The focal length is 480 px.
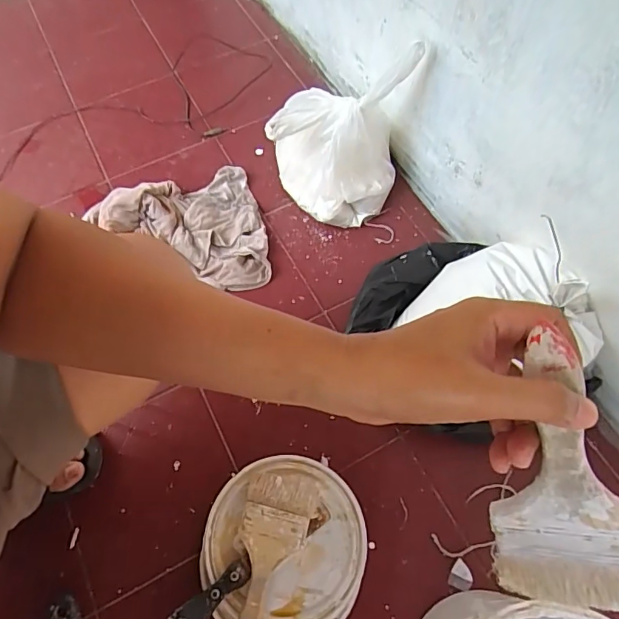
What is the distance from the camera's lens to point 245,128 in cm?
86.6

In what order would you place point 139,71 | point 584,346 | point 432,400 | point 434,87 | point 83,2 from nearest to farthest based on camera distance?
point 432,400
point 584,346
point 434,87
point 139,71
point 83,2

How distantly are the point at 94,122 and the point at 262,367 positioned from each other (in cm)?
86.7

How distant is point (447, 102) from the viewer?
63.3 centimetres

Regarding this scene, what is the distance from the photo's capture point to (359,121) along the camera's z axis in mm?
673

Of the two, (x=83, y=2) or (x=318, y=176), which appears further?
(x=83, y=2)

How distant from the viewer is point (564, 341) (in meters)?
0.24

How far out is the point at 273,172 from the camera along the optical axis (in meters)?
0.83

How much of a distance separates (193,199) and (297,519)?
19.70 inches

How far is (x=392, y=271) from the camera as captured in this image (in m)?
0.66

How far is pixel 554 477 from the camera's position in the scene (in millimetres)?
274

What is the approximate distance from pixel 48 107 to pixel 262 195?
48.9cm

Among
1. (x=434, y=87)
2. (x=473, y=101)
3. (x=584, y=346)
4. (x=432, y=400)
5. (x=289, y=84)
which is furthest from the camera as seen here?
(x=289, y=84)

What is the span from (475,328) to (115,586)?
525 millimetres

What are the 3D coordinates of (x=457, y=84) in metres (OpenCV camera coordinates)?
(0.187, -0.284, 0.603)

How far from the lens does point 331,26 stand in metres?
0.84

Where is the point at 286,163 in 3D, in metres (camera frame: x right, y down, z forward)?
(-0.038, -0.236, 0.773)

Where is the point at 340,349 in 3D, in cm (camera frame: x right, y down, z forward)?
(1.7, 2.2, 26.6)

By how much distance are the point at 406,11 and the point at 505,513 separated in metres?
0.62

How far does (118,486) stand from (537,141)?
64.5cm

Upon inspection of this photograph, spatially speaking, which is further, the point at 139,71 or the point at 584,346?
the point at 139,71

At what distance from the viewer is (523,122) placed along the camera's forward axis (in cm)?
53.7

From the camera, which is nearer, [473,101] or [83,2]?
[473,101]
